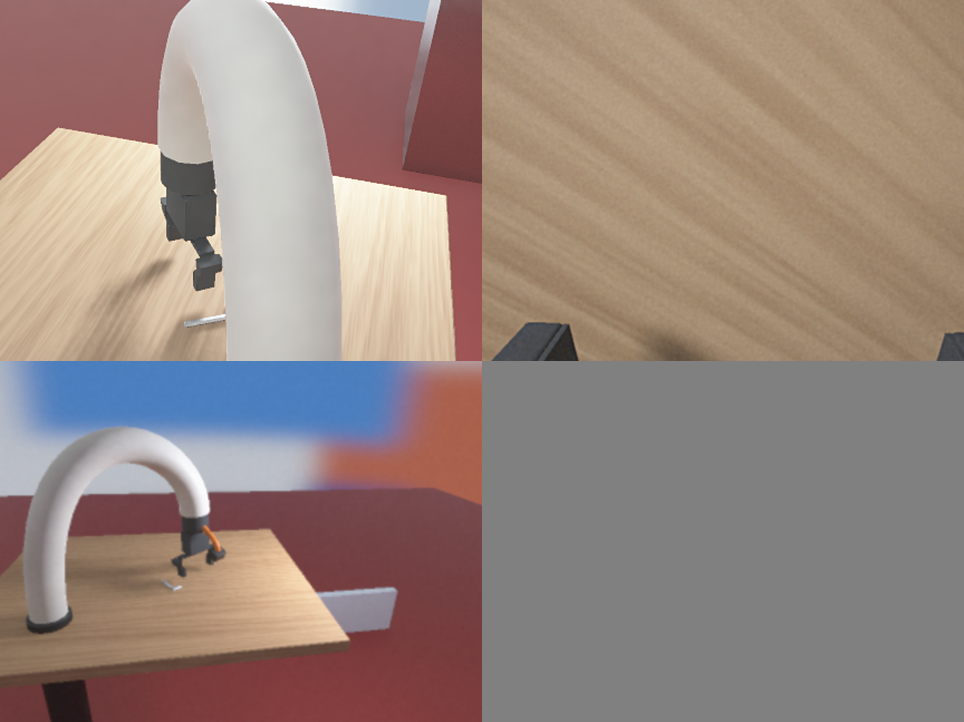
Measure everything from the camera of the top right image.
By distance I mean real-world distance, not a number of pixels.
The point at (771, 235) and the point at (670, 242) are 2.8 cm apart.
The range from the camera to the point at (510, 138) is 9.2 cm.
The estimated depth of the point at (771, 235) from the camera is 9.4 cm.
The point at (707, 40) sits 7.7 cm from the camera.
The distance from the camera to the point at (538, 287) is 11.0 cm.
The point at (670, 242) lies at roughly 9.8 cm from the camera.
